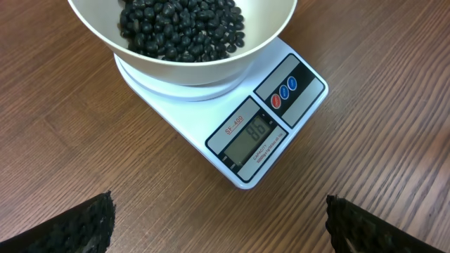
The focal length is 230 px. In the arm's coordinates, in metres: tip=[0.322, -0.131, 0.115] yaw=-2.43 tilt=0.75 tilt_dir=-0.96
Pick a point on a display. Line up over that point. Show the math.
Display: pixel (252, 137)
Spot straight below the gripper: (211, 201)
Gap right in the picture ~ 0.038 m
Gap up in the picture ~ 0.060 m
Picture right, in the arm's axes = (cos(yaw), sin(yaw)) = (cos(-2.43), sin(-2.43)) = (-0.757, -0.653)
Picture up, in the arm's axes = (-sin(yaw), cos(yaw)) = (0.653, -0.757)
Move = gap right * picture right + gap up * picture up = 0.038 * (-0.757, -0.653) + 0.060 * (0.653, -0.757) = (0.010, -0.070) m
Target = tip + move = (0.322, -0.131) + (0.010, -0.070) = (0.332, -0.201) m
Distance to move = sqrt(0.010**2 + (-0.070)**2) = 0.071 m
Lined up already (within 0.02 m)? 0.071 >= 0.02, so no
